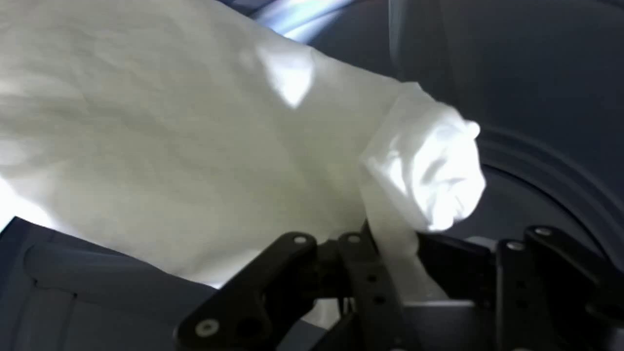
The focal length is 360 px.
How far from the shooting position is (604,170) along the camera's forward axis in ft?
1.622

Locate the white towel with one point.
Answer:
(204, 146)

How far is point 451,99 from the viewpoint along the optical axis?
1.853ft

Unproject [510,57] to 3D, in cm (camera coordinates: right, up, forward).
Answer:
(25.9, 15.8, 47.2)

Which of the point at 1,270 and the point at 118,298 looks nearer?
the point at 1,270

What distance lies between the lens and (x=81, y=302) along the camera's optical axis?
43.0 cm

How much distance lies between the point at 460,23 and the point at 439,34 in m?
0.028

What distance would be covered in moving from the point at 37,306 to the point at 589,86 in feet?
2.245

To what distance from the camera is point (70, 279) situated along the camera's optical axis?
1.340 ft

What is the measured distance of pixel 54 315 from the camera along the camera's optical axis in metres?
0.401

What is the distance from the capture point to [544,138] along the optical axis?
54.4 centimetres

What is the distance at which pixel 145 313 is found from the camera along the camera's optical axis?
46.7 cm

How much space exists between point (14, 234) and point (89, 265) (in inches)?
3.09

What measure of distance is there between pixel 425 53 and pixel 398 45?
0.059 meters

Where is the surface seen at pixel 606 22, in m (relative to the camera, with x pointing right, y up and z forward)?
(0.301, 0.161, 0.370)

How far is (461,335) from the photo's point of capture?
86 millimetres

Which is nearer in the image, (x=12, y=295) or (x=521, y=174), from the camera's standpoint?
(x=12, y=295)

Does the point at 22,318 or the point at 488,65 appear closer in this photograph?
the point at 22,318
